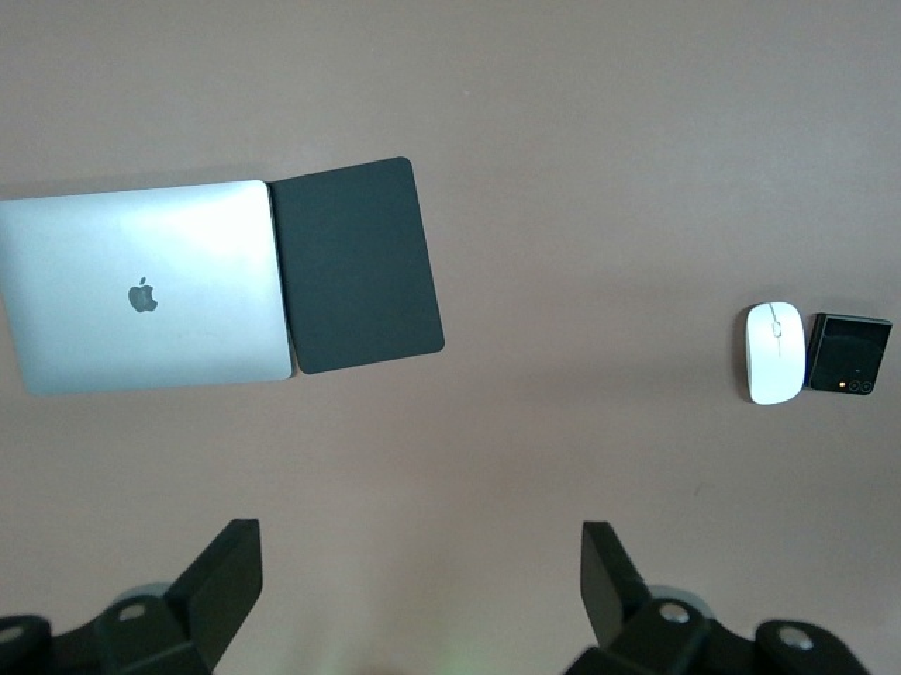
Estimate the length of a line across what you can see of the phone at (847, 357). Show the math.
Actual size ≈ 8.3 cm
Edges: (843, 392), (852, 317)
Size in pixels = √((852 - 843)² + (392 - 317)²) = 76 px
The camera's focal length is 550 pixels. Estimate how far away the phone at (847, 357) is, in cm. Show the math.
Distance = focal length · actual size / size in pixels = 550 · 8.3 / 76 = 60.1 cm
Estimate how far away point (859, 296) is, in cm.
58.3
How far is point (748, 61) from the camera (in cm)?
53.7
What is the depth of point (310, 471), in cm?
62.5
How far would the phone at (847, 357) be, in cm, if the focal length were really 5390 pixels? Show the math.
Distance = focal length · actual size / size in pixels = 5390 · 8.3 / 76 = 588.6 cm
